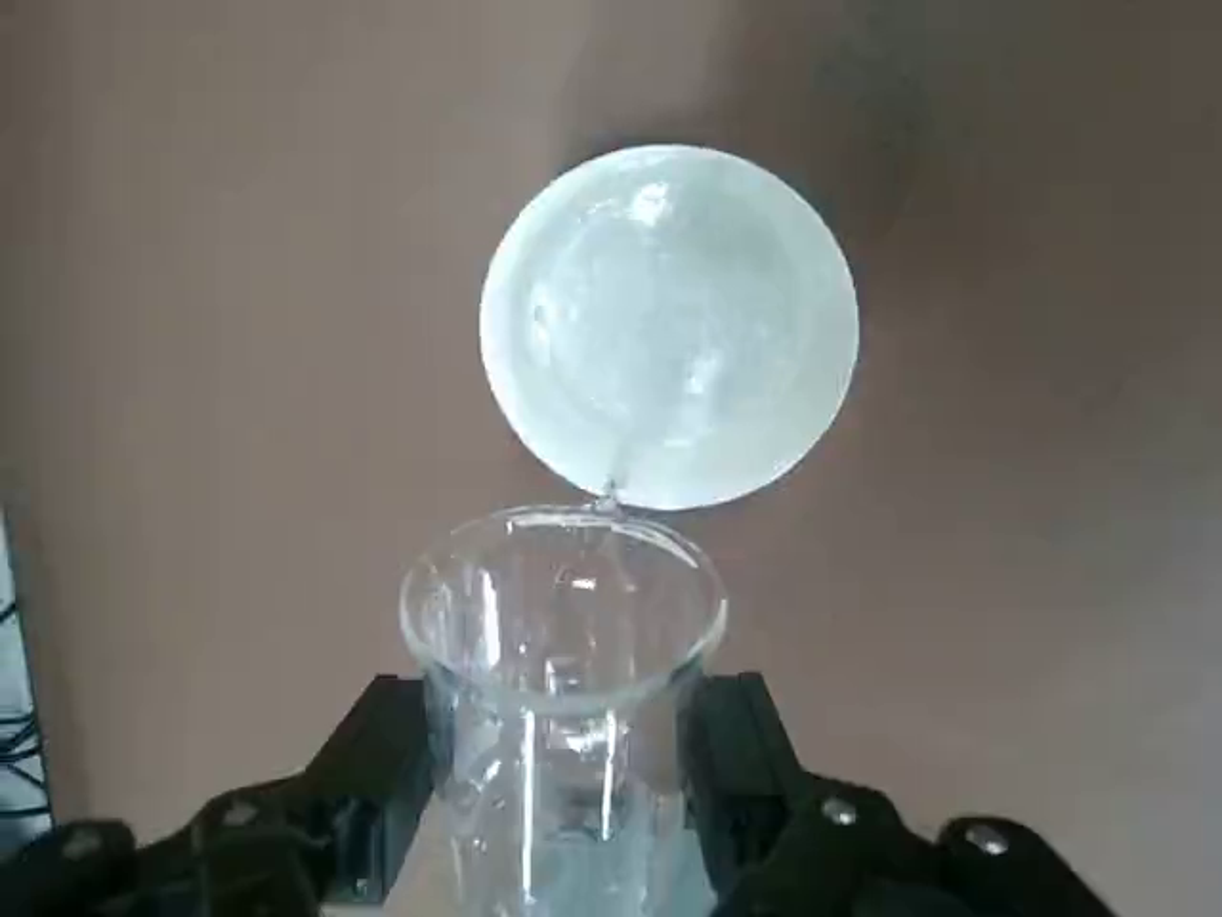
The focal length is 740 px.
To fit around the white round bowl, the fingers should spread 117mm.
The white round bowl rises 45mm from the work surface.
